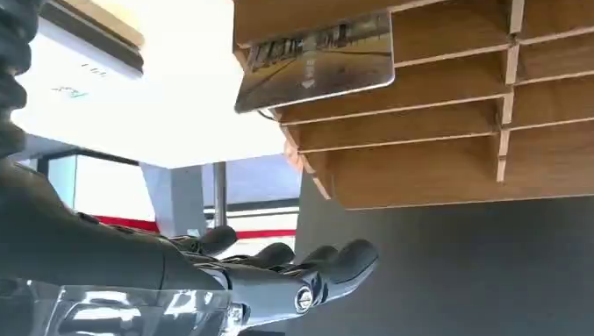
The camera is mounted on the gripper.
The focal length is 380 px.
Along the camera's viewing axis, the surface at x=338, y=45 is 134 mm out.
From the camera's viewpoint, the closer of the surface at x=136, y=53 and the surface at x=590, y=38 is the surface at x=590, y=38.
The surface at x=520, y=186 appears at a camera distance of 222 mm.
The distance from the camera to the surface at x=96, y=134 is 533 mm.
